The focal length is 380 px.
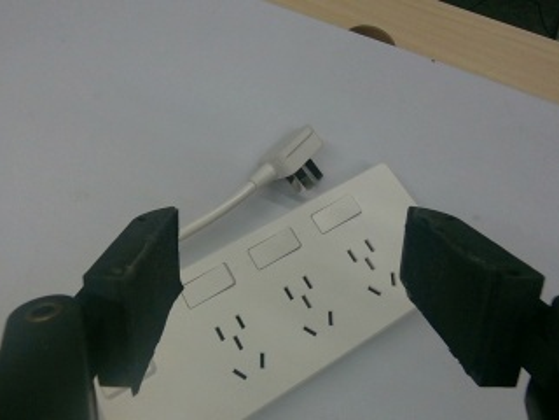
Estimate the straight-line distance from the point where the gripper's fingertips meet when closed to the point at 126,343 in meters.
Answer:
0.06

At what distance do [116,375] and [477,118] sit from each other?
30.8 cm

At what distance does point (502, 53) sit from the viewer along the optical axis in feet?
1.14

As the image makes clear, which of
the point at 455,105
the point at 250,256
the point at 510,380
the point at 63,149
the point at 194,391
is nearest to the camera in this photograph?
the point at 510,380

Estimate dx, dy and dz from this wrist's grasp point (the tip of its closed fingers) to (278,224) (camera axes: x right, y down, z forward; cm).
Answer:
(-0.3, 0.0, 11.4)

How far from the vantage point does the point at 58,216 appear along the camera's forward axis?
0.24 meters

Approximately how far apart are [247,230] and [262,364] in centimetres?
8.6

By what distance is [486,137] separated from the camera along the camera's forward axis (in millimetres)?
292

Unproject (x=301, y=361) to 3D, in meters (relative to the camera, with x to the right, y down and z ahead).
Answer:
(0.011, 0.080, 0.202)

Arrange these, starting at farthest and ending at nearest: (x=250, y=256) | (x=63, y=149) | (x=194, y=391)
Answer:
1. (x=63, y=149)
2. (x=250, y=256)
3. (x=194, y=391)

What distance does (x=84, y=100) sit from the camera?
0.27 metres

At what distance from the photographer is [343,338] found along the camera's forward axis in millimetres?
208

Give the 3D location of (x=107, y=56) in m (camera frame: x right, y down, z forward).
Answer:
(-0.135, -0.120, 0.289)

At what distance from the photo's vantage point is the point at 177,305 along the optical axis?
0.672ft

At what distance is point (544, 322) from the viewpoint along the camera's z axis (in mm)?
70

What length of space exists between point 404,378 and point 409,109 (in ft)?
0.62

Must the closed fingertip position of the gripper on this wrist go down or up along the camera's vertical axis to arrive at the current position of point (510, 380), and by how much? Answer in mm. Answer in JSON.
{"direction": "down", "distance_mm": 24}

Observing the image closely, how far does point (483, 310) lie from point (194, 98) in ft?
0.83

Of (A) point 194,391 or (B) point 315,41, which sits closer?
(A) point 194,391

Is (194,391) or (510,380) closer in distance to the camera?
(510,380)

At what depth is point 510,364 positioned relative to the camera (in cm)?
7.4

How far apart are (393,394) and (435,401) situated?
0.98 inches

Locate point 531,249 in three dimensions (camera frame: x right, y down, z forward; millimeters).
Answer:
(169, 27, 265)

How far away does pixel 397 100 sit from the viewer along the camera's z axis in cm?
29.6

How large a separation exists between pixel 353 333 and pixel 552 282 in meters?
0.15

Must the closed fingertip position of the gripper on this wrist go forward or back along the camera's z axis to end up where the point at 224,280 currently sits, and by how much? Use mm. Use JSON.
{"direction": "forward", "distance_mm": 98}

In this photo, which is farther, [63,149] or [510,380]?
[63,149]
